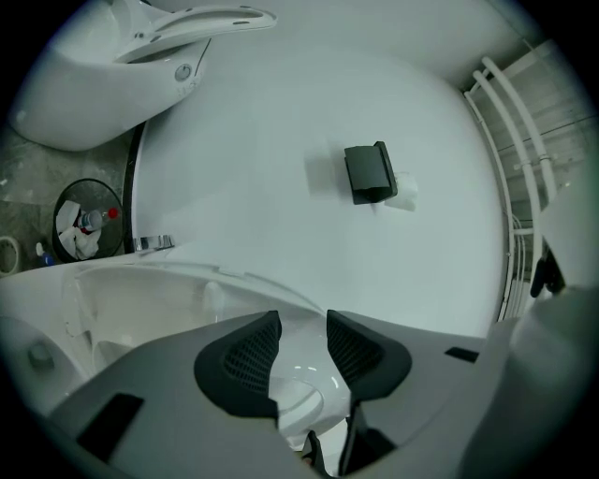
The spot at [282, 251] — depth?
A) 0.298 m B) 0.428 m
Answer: B)
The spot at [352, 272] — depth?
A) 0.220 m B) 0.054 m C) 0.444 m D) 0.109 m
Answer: C)
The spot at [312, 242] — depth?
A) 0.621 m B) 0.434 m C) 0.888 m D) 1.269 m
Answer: B)
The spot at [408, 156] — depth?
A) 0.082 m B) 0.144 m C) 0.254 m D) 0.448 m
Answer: D)
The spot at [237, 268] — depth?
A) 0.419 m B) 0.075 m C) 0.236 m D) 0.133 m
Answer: A)
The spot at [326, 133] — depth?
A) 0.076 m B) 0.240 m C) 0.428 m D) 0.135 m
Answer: C)
